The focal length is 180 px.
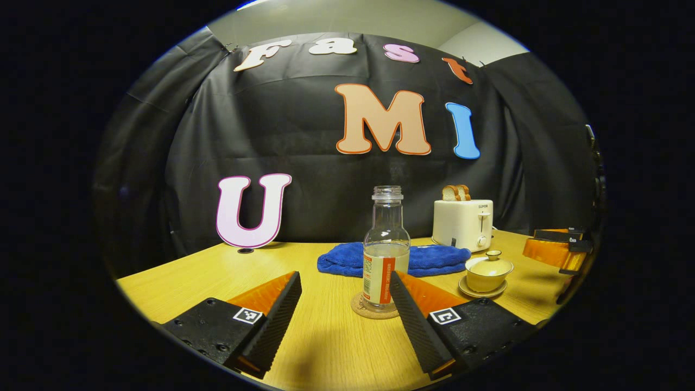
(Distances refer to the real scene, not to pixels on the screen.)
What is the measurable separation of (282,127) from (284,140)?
0.06m

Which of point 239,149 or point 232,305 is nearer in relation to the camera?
point 232,305

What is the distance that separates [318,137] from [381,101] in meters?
0.28

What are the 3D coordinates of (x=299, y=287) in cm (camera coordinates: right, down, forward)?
(-4.2, 8.7, 13.1)

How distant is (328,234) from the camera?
59.0 cm

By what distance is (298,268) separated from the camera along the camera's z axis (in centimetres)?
36.1

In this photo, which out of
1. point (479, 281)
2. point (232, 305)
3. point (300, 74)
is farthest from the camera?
point (300, 74)

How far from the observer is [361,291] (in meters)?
0.26

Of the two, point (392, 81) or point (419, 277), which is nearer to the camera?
point (419, 277)

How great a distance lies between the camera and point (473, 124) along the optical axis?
1.832ft

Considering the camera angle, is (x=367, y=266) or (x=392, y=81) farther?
(x=392, y=81)

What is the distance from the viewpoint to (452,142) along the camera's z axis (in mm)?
567

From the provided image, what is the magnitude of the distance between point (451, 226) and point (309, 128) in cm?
57.1

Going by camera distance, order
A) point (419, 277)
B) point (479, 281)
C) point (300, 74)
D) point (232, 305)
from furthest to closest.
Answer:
point (300, 74) → point (419, 277) → point (479, 281) → point (232, 305)

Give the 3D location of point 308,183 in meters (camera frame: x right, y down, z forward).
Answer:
(-0.131, -0.060, 0.571)

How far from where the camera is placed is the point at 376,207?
196 millimetres

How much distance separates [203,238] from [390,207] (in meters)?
0.80

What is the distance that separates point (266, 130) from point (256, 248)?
1.564 ft

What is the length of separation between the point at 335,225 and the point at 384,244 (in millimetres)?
417

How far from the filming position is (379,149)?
1.843 feet

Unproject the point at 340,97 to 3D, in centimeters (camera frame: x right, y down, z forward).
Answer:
(-2.4, -42.4, 53.5)

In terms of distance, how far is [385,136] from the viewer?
552 mm

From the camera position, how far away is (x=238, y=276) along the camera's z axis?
0.927 feet
